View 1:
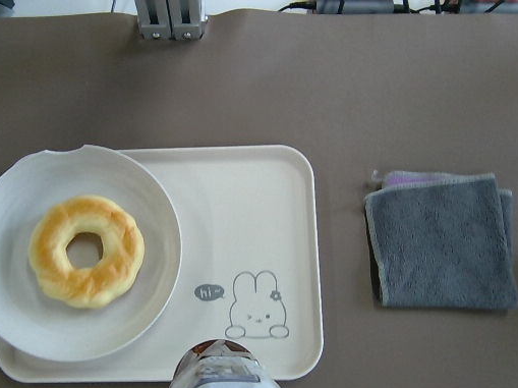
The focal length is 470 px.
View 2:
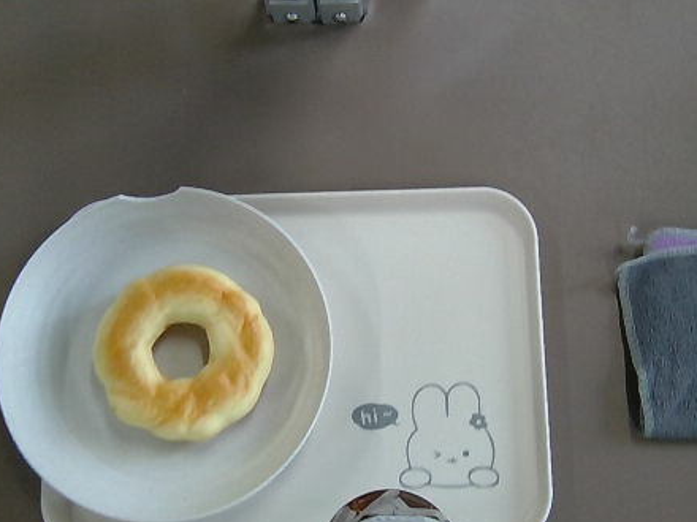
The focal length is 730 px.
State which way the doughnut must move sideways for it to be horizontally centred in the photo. right
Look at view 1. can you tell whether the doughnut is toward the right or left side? left
